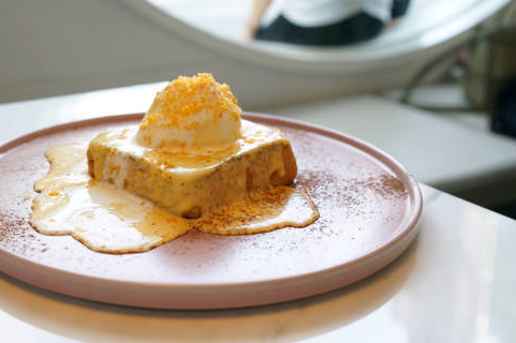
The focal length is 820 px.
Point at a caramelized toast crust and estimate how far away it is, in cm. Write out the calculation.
Position in the image: (194, 169)
Endpoints: (89, 169), (295, 167)
Span in the image = √((295 − 89)² + (169 − 167)²) = 206 px
Actual span ≈ 11.5 cm
Depth = focal length × actual span ÷ span in the image = 820 × 11.5 ÷ 206 = 45.8 cm
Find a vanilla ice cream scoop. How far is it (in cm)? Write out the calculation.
Position in the image: (191, 115)
Endpoints: (139, 127), (237, 104)
Span in the image = √((237 − 139)² + (127 − 104)²) = 101 px
Actual span ≈ 5.8 cm
Depth = focal length × actual span ÷ span in the image = 820 × 5.8 ÷ 101 = 47.1 cm
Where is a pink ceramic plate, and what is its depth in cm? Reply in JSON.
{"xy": [197, 258], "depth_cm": 39.7}
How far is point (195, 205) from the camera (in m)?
0.432
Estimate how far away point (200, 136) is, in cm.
47.3
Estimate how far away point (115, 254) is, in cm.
40.0
